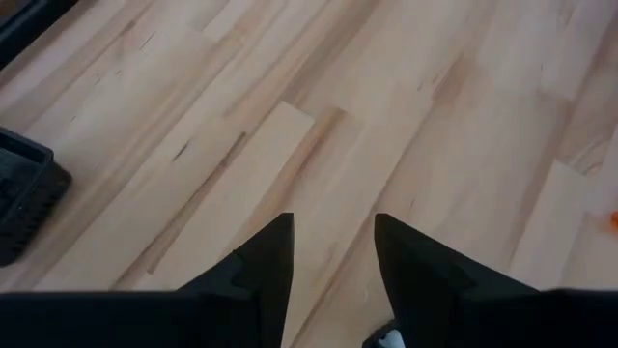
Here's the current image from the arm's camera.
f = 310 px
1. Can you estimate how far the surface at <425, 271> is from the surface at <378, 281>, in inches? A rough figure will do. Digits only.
9
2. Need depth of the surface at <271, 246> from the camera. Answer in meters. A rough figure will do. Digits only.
0.08
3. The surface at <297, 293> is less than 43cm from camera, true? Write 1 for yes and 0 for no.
1
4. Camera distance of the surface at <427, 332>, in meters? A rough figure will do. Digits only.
0.07
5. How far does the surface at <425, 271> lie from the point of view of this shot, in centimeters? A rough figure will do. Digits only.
7
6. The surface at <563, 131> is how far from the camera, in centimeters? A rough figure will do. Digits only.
33
